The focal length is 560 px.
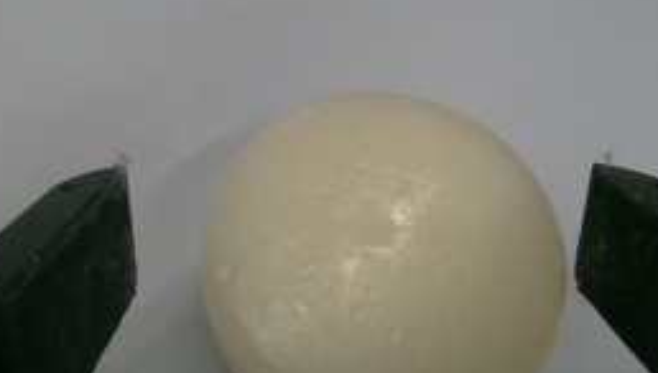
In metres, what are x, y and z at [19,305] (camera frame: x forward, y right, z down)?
(0.063, -0.036, 0.014)

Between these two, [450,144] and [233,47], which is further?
[233,47]

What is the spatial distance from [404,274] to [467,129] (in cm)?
3.2

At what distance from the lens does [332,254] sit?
3.64 inches

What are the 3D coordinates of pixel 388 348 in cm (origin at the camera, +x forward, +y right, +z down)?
(8.8, 0.9, 2.5)

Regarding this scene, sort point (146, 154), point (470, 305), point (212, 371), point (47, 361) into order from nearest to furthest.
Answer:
point (47, 361)
point (470, 305)
point (212, 371)
point (146, 154)

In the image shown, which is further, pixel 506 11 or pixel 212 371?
pixel 506 11

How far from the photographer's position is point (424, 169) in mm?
100

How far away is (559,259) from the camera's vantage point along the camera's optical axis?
0.326 ft

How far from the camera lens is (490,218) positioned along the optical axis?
0.10 m

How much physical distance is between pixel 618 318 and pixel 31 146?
0.441 ft

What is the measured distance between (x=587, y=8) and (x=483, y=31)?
3.6 cm

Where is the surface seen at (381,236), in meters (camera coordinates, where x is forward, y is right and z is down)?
(0.094, 0.009, 0.008)

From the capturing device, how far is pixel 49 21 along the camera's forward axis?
0.16 m

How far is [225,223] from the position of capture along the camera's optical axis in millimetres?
97

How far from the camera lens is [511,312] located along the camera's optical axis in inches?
3.66

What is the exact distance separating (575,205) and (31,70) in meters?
0.15

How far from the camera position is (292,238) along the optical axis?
0.09 metres

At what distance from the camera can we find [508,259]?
0.313 ft

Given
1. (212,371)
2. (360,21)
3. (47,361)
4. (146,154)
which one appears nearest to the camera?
(47,361)

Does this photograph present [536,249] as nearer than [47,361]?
No

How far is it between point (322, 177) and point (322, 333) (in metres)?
0.03
